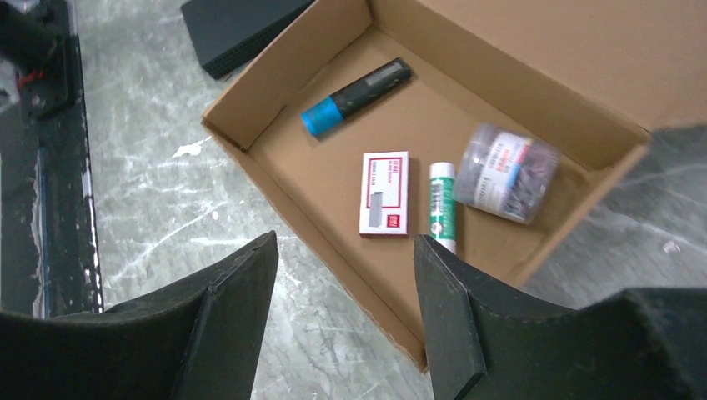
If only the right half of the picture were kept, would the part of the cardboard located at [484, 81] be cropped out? no
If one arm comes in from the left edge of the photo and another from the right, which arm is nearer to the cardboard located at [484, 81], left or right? right
